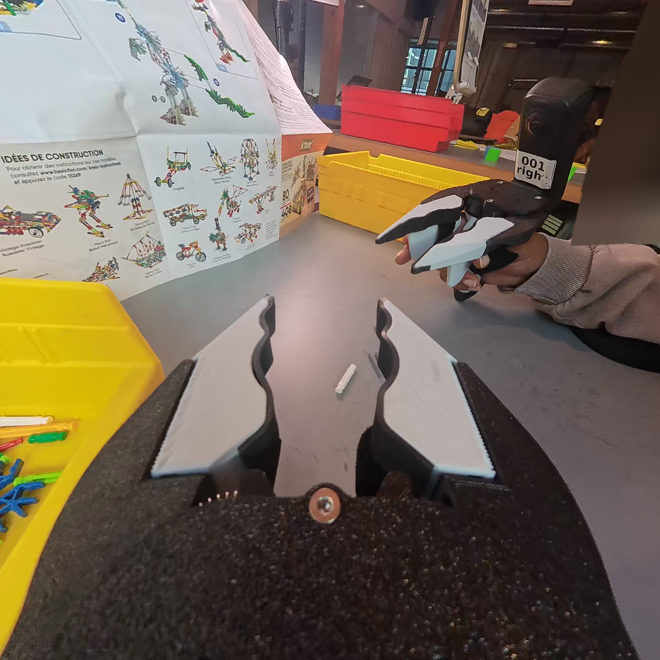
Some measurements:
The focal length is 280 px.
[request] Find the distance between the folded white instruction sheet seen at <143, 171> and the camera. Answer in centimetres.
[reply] 25.5
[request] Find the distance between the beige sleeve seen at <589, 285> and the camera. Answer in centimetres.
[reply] 30.2
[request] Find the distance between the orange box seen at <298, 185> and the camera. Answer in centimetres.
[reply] 47.7
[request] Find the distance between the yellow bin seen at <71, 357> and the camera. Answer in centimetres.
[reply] 16.3
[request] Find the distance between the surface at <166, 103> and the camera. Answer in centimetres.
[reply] 25.0
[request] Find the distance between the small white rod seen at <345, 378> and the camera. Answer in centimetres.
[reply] 24.0
